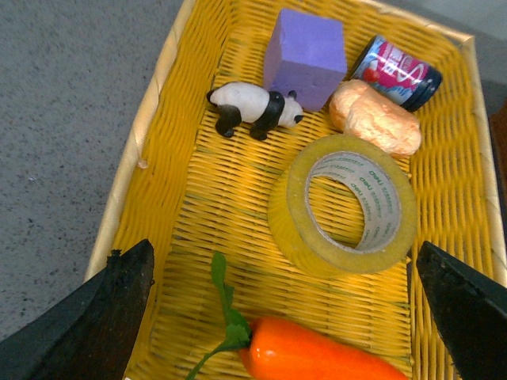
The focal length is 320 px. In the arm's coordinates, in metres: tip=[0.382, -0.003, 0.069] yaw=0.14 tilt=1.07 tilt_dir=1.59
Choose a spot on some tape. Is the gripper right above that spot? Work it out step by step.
Tape: at (349, 160)
Going straight down, the gripper lands at: (224, 314)
Gap right in the image ≈ 0.094 m
Gap up in the image ≈ 0.123 m
Image right, in the arm's axes = (cos(yaw), sin(yaw)) = (cos(0.14), sin(0.14)) = (0.990, 0.140)
Image up, in the arm's axes = (-sin(yaw), cos(yaw)) = (-0.140, 0.990)
Move = gap right × image right + gap up × image up = 0.094 × (0.990, 0.140) + 0.123 × (-0.140, 0.990) = (0.076, 0.135) m
New position = tip + move = (0.382, -0.003) + (0.076, 0.135) = (0.458, 0.132) m
Length of the move = √(0.076² + 0.135²) = 0.155 m
Lined up (within 0.02 m)? 0.155 ≥ 0.02, so no
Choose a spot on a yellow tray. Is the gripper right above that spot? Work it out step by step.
Yellow tray: at (191, 189)
Going straight down, the gripper lands at: (224, 314)
Gap right in the image ≈ -0.029 m
Gap up in the image ≈ 0.099 m
Image right, in the arm's axes = (cos(yaw), sin(yaw)) = (cos(0.14), sin(0.14)) = (0.990, 0.140)
Image up, in the arm's axes = (-sin(yaw), cos(yaw)) = (-0.140, 0.990)
Move = gap right × image right + gap up × image up = -0.029 × (0.990, 0.140) + 0.099 × (-0.140, 0.990) = (-0.043, 0.094) m
New position = tip + move = (0.382, -0.003) + (-0.043, 0.094) = (0.339, 0.091) m
Length of the move = √((-0.043)² + 0.094²) = 0.103 m
Lined up (within 0.02 m)? 0.103 ≥ 0.02, so no
